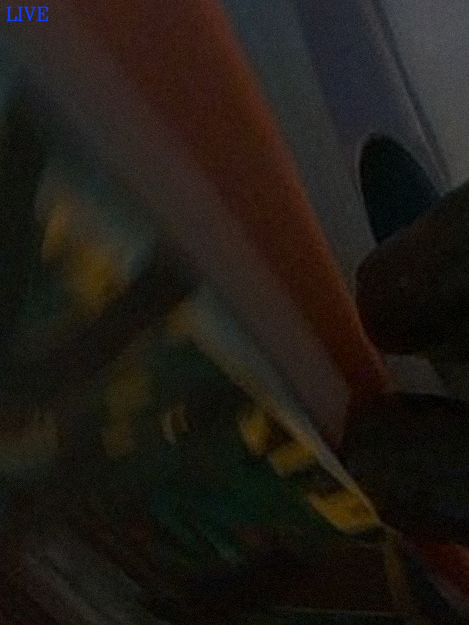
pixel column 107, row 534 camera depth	0.11 m.
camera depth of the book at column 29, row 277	0.09 m.
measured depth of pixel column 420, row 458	0.08 m.
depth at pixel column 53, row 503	0.11 m.
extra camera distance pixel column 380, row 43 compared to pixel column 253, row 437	0.03 m.
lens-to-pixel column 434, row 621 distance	0.11 m.
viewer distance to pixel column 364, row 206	0.11 m.
